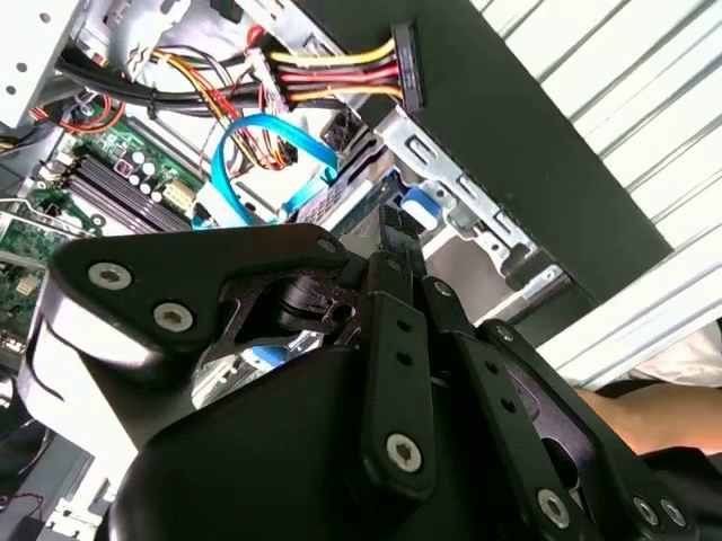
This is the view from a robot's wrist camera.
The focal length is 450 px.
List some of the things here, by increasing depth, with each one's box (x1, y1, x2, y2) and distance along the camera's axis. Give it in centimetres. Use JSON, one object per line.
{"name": "green motherboard", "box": [73, 118, 203, 193], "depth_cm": 31.4}
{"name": "black RAM module", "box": [64, 151, 191, 233], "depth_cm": 32.3}

